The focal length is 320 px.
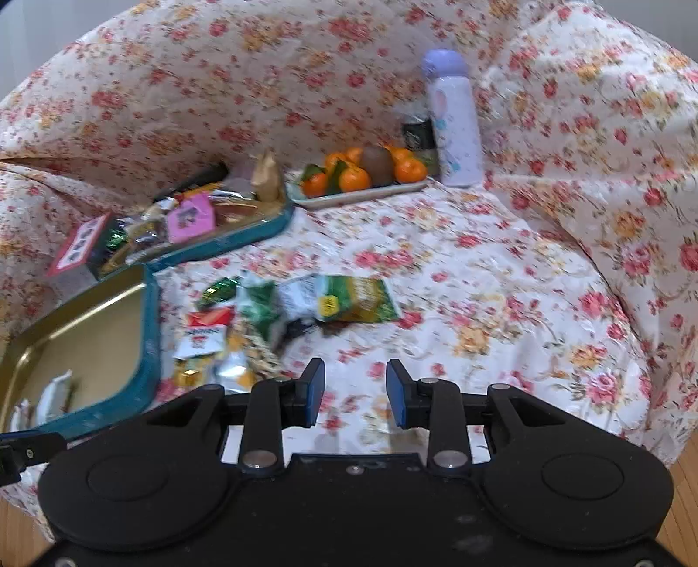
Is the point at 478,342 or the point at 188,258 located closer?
the point at 478,342

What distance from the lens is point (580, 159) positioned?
252 mm

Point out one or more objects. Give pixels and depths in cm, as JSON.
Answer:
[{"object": "lilac bottle", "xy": [454, 118], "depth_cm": 36.8}, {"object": "green packet", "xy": [358, 299], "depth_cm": 25.1}, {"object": "pink packet", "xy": [190, 218], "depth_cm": 38.4}]

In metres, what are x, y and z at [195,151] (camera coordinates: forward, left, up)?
(0.454, 0.265, 0.220)

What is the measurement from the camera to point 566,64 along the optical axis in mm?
229

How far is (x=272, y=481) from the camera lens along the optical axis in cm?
5.0

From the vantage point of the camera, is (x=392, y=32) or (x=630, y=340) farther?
(x=392, y=32)

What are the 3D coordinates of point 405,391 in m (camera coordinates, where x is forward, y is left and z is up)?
(0.098, -0.015, -0.033)

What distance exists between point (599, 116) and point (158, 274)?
0.527m

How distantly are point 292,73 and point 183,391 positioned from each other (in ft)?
1.385

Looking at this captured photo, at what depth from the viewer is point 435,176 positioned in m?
0.442

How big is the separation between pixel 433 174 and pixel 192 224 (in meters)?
0.340

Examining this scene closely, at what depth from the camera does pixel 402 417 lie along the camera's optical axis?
0.093 meters

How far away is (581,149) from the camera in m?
0.246

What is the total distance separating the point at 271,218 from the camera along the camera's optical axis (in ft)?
1.247

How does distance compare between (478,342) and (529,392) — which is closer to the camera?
(529,392)

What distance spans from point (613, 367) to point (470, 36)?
446 mm

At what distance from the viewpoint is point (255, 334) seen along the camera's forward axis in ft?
0.730
